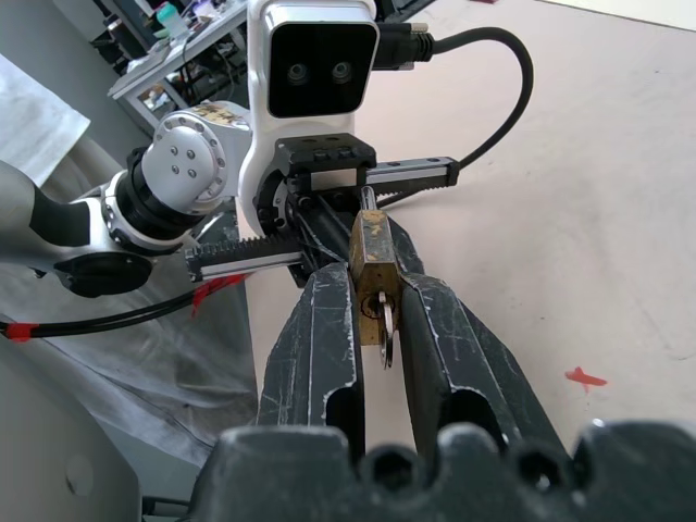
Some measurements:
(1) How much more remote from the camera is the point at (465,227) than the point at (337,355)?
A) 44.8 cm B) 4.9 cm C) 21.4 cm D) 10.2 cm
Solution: C
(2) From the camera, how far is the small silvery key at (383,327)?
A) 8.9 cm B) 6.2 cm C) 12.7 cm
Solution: A
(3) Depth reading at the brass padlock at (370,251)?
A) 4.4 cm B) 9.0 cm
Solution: B
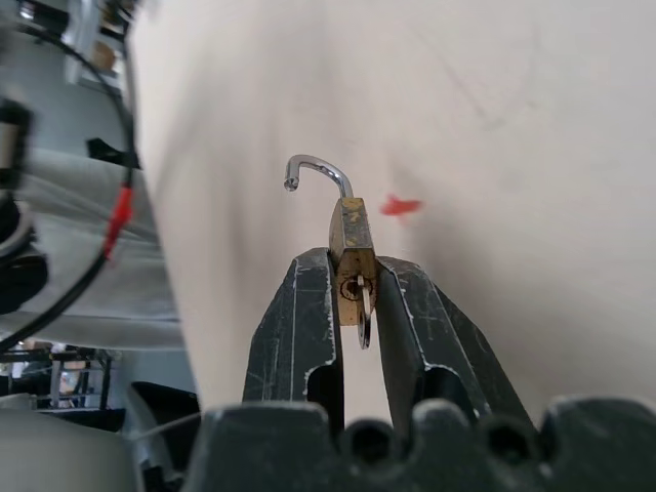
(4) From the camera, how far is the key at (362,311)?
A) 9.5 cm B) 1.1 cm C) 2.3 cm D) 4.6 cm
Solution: A
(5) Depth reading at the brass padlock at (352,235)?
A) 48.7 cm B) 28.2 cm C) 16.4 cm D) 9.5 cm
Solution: D
